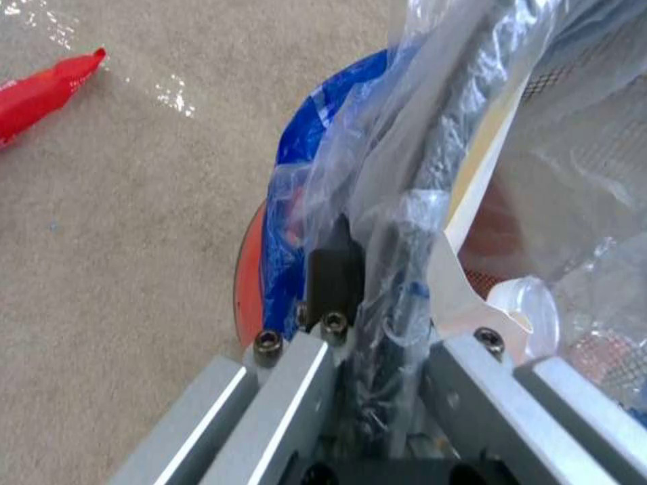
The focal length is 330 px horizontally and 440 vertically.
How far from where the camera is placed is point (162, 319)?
384 mm

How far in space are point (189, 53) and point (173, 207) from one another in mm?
186

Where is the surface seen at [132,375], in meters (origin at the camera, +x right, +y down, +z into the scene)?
(-0.208, 0.109, 0.359)

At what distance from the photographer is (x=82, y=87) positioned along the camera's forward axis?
0.406 metres

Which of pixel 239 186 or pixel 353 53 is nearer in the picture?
pixel 239 186

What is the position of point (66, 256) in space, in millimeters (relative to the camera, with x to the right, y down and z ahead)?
(-279, 11, 358)

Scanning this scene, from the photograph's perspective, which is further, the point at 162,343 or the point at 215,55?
the point at 215,55

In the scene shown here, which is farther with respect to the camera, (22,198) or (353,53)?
(353,53)

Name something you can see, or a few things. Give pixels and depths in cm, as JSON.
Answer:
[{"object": "red wrapper", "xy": [45, 93], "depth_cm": 36.6}]

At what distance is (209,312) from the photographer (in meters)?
0.407

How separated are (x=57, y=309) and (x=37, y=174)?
0.118 meters

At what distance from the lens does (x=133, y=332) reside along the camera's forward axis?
0.368 m

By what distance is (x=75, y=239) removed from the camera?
36.5 centimetres

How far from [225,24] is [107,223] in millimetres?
297

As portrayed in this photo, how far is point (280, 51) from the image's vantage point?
561 millimetres

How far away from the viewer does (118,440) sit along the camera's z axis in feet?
1.126

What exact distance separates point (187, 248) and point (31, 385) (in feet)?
0.583

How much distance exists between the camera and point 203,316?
404mm
